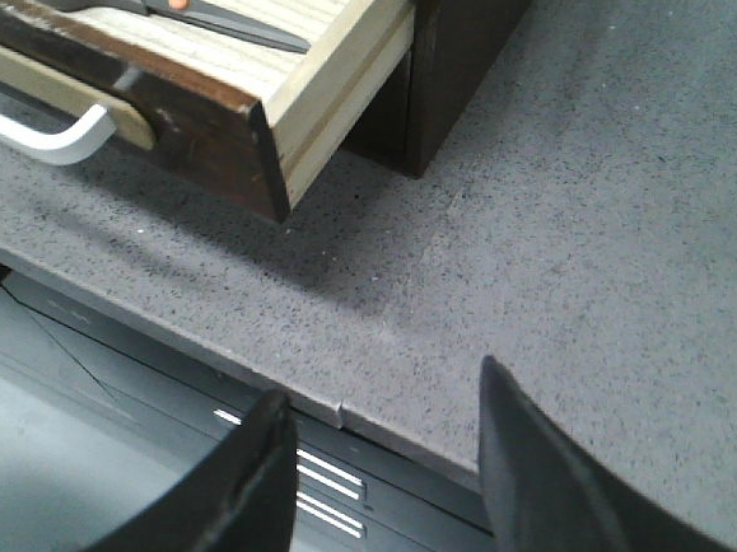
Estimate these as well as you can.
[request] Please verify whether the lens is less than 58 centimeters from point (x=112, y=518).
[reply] No
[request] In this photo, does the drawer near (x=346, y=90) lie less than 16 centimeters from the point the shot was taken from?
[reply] No
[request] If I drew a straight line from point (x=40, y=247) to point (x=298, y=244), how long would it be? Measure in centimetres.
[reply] 16.8 centimeters
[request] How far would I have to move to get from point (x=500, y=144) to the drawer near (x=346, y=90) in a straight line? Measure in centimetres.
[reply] 19.8 centimeters
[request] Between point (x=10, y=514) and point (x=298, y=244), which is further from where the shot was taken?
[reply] Point (x=10, y=514)
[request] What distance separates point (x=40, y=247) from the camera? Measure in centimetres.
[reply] 41.6 centimeters
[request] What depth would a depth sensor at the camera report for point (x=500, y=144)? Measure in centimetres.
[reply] 45.9 centimeters
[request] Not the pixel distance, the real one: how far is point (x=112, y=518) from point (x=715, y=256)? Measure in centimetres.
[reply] 108.2 centimeters
